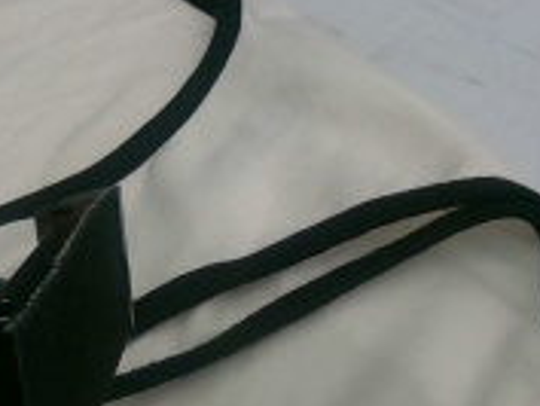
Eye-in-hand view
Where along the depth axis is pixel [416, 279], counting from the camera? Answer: Approx. 0.161 m
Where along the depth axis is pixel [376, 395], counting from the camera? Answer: Approx. 0.140 m
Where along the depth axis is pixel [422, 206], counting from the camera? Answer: Approx. 0.174 m
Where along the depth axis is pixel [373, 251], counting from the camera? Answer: Approx. 0.167 m
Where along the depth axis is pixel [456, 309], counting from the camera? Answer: Approx. 0.154 m
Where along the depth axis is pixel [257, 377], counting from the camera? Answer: Approx. 0.145 m
